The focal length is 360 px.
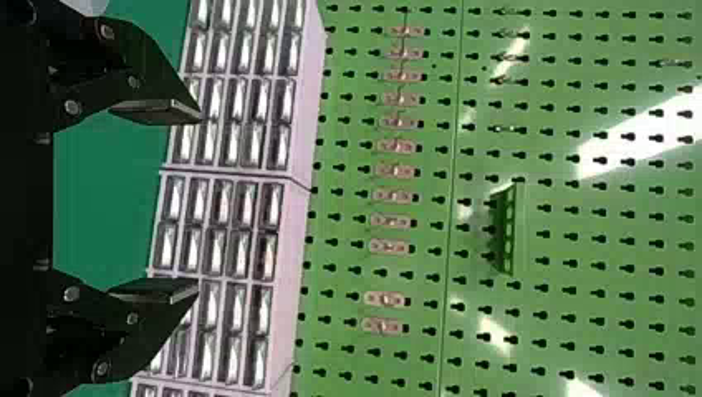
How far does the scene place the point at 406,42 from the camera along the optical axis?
0.744 meters

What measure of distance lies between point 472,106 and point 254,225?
49.5cm

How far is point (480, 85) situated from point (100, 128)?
65.7cm

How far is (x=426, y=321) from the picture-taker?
2.215 feet

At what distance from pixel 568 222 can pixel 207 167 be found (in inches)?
25.94

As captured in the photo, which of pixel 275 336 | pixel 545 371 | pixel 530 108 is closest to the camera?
pixel 275 336

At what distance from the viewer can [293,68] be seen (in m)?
0.594

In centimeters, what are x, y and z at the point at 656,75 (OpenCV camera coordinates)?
(59.0, -24.7, 68.7)

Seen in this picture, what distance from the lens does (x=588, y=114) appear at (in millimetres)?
691

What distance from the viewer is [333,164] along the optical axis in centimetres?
72.8

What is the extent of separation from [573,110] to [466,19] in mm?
286

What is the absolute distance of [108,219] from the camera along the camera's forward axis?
0.494 m

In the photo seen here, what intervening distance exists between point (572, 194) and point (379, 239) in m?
0.375

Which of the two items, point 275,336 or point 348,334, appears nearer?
point 275,336

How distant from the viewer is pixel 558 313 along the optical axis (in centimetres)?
65.4

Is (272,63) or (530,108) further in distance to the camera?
(530,108)

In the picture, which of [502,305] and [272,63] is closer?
[272,63]

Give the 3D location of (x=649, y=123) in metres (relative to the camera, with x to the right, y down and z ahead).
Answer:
(0.569, -0.151, 0.677)

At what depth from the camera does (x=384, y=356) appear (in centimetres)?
67.5

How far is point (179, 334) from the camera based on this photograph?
1.836 feet

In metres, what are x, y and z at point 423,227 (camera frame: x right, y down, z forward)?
(0.137, 0.050, 0.696)

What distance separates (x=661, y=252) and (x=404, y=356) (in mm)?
512

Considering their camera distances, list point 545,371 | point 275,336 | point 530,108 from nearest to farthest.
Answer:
point 275,336 < point 545,371 < point 530,108
